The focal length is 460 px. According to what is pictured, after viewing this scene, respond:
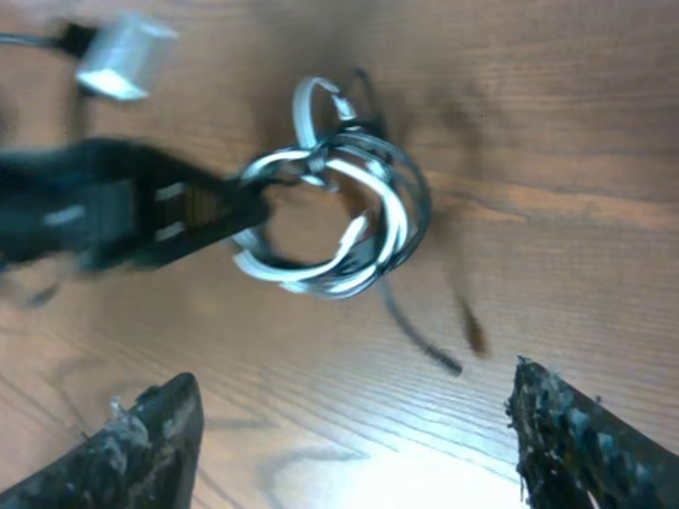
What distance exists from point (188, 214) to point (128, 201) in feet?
0.11

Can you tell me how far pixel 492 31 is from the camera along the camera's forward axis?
33.5 cm

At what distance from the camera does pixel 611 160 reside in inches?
11.17

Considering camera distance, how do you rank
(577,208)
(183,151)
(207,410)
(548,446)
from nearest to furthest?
(548,446), (577,208), (207,410), (183,151)

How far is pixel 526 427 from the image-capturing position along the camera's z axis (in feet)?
0.29

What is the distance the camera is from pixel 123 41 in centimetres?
22.0

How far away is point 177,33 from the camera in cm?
51.1

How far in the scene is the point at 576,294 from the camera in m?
0.28

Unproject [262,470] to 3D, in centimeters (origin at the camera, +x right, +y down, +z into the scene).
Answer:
(-6.1, 17.2, 36.7)

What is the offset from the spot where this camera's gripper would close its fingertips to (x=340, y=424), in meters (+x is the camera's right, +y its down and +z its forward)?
(0.000, 0.092, 0.246)

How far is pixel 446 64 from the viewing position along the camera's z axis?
349mm

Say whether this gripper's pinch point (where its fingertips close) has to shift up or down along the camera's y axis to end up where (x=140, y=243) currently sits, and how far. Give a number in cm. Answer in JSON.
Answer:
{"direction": "up", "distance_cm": 4.0}

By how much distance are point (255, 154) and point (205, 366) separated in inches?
7.77

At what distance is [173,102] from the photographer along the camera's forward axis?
493 millimetres

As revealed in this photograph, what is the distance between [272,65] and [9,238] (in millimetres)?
296

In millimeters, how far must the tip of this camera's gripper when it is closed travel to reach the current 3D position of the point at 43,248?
192

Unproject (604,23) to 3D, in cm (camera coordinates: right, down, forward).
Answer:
(17.6, -15.3, 29.9)

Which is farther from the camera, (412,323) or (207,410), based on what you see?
(207,410)

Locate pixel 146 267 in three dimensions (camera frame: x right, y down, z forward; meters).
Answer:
(-0.101, 0.007, 0.242)

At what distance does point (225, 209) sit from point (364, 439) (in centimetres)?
19.1

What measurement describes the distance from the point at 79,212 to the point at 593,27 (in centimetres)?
33.1

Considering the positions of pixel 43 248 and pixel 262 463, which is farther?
pixel 262 463

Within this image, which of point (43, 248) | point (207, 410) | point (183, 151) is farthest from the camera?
point (183, 151)

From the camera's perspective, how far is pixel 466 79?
339mm

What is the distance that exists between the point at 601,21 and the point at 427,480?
0.33 m

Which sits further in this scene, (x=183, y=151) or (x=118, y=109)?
(x=118, y=109)

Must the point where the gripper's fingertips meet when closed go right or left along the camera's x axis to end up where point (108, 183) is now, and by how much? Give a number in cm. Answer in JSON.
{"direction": "left", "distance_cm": 10.9}
